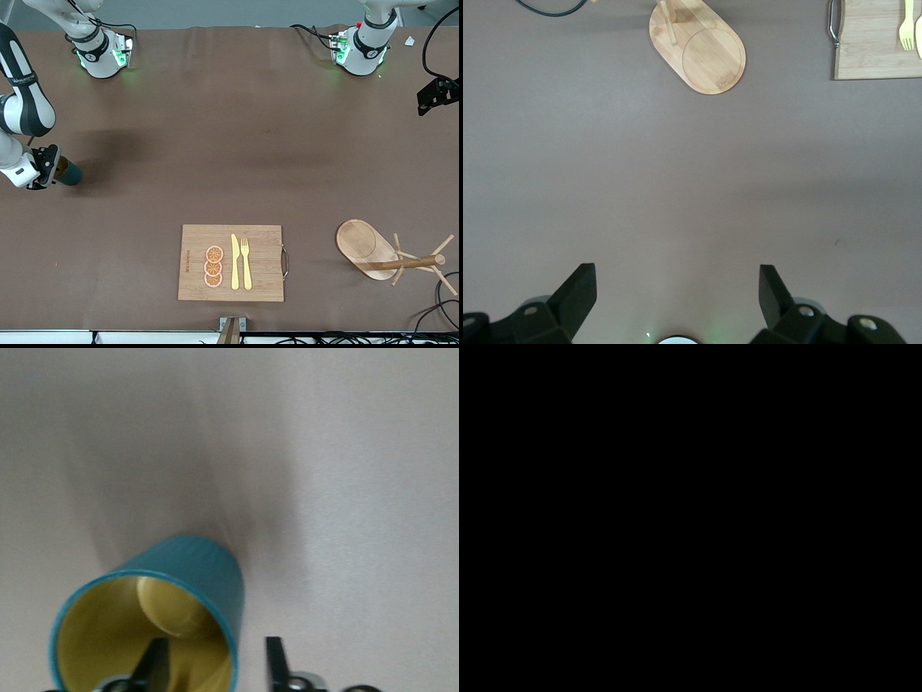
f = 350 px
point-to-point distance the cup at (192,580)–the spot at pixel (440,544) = 164 mm
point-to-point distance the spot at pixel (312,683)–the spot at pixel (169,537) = 142 mm
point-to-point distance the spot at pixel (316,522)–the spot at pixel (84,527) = 153 mm
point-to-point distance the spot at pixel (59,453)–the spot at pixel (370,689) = 223 mm
